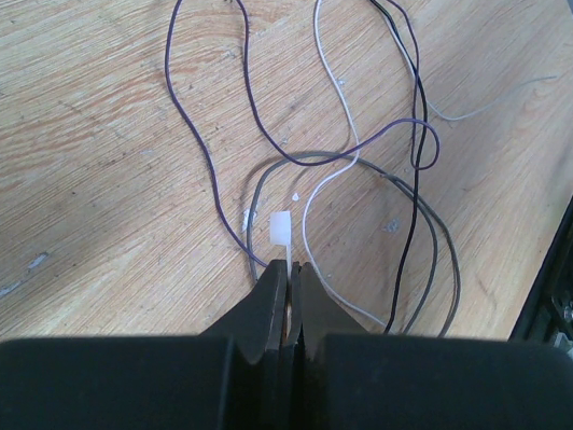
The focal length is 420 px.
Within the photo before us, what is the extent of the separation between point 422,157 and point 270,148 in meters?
0.140

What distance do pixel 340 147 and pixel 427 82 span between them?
117 mm

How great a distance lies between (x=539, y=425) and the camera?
0.097ft

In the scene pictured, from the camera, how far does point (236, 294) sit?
229 millimetres

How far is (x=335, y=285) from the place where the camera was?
26.8 centimetres

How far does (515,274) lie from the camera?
387mm

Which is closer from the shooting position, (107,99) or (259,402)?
(259,402)

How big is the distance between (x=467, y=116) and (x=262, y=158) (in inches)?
8.64

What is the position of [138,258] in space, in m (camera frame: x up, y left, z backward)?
(-0.021, 0.072, -0.203)

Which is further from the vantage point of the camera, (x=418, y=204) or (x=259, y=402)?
(x=418, y=204)

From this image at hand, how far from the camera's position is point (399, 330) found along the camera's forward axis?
29.5 centimetres

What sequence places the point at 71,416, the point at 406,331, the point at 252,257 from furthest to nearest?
the point at 406,331, the point at 252,257, the point at 71,416

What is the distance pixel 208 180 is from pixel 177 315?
0.072 m

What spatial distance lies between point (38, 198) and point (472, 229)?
318mm

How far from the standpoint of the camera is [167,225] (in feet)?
0.699

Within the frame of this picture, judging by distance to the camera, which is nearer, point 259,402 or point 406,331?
point 259,402

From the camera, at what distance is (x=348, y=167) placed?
0.286 metres

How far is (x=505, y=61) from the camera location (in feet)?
1.372

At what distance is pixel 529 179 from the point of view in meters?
0.420

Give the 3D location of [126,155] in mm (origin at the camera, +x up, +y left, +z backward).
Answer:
(29, 78, -206)

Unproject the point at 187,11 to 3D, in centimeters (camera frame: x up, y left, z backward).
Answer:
(11.2, 5.4, -23.4)

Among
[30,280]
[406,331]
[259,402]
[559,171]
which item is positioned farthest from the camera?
[559,171]

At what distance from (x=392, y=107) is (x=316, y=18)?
0.279 feet
